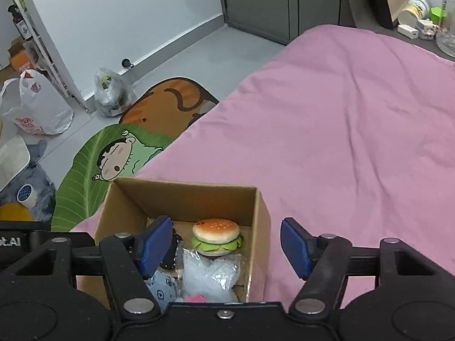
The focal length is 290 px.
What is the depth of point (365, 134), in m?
0.383
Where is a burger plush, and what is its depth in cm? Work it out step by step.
Pixel: (215, 237)
Opposite edges: (192, 237), (240, 237)
Size in pixels = 240 - 192 = 48 px
True size ≈ 4.9 cm
Distance = focal length × true size / size in pixels = 290 × 4.9 / 48 = 29.6 cm
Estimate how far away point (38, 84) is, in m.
1.021
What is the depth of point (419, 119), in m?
0.382
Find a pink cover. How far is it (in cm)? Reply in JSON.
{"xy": [363, 136], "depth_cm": 38.0}
